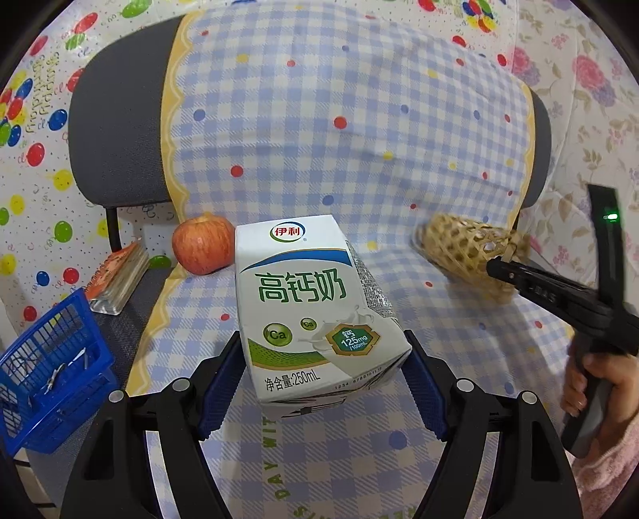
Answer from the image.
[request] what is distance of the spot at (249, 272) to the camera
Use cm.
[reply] 11.7 centimetres.
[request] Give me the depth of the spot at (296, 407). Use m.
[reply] 0.090 metres.
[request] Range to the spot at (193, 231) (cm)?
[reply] 24.5 centimetres.
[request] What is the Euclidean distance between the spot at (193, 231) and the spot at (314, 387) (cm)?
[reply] 23.2 centimetres.
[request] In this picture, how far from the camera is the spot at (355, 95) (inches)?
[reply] 8.7 inches.
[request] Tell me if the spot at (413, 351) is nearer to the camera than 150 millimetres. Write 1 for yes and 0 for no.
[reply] 1
